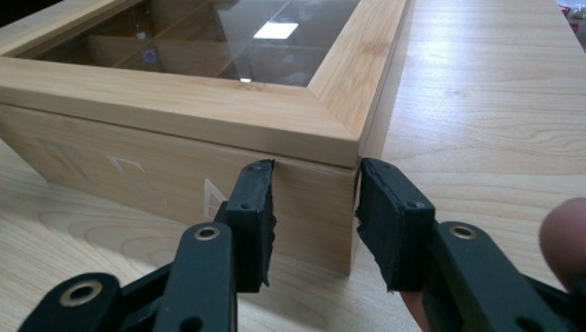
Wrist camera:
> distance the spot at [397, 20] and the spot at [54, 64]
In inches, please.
Roughly 6.9 in.
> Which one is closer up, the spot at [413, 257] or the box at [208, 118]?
The spot at [413, 257].
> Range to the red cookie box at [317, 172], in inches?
Not found.
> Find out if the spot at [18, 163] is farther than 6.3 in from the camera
Yes.
